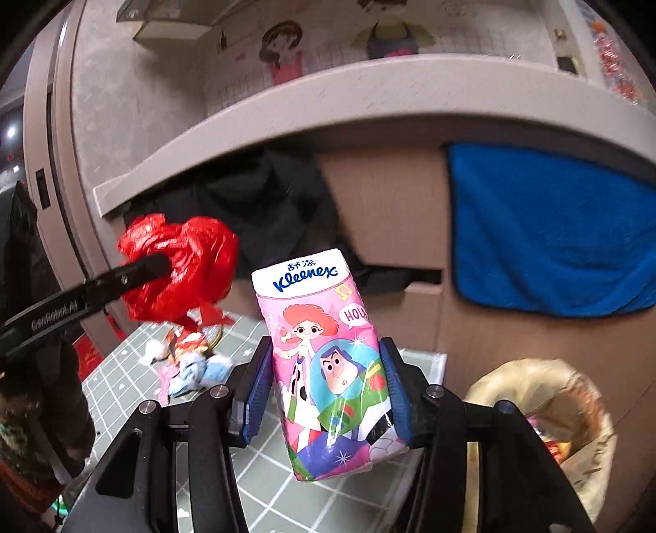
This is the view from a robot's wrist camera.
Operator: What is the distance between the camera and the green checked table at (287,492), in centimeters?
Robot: 18.0 centimeters
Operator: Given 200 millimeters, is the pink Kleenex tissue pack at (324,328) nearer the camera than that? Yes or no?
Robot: yes
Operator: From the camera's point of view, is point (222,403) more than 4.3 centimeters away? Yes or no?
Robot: yes
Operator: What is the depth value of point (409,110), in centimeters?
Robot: 16.6 centimeters
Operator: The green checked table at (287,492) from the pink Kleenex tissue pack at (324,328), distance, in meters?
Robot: 0.207 meters
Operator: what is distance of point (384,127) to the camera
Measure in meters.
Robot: 0.200 meters
